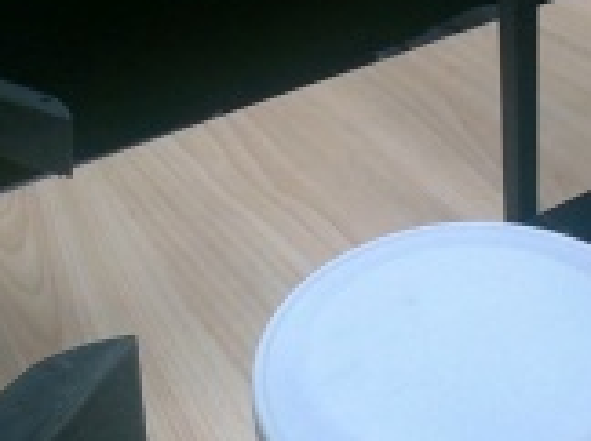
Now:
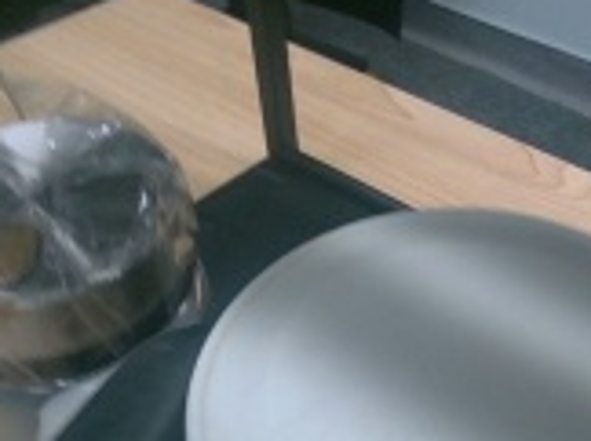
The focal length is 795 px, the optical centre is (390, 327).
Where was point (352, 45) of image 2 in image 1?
out of view
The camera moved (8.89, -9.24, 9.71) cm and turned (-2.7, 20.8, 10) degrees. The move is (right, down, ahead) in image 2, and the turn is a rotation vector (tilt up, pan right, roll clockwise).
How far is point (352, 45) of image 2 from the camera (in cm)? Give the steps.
Match in image 1: out of view, so can't triangulate
Depth by eye ≈ 175.5 cm
